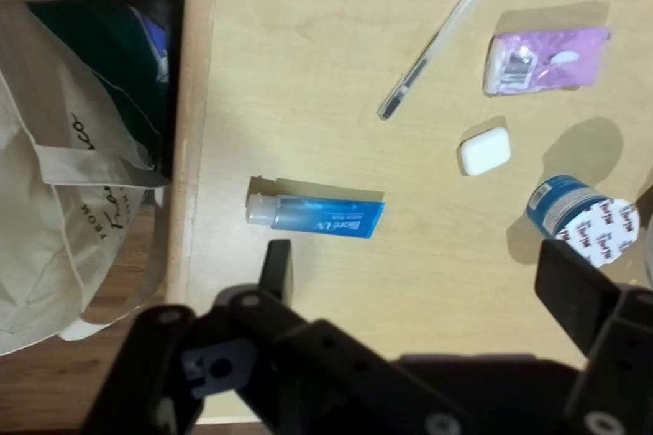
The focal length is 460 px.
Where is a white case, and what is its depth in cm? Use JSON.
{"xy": [485, 151], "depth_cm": 48.6}
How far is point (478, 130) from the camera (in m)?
0.494
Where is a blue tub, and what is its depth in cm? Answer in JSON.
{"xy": [566, 204], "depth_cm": 50.0}
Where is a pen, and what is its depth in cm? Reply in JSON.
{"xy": [427, 54], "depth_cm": 44.0}
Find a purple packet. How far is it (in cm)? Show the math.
Pixel: (547, 59)
Opposite edges: (486, 65), (600, 57)
Span in pixels = √((600 - 486)² + (65 - 57)²) = 114 px
Physical span ≈ 11.1 cm
Distance from the camera = focal length · physical span / span in pixels = 460 · 11.1 / 114 = 44.8 cm
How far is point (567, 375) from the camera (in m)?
0.094
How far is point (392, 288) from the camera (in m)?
0.589
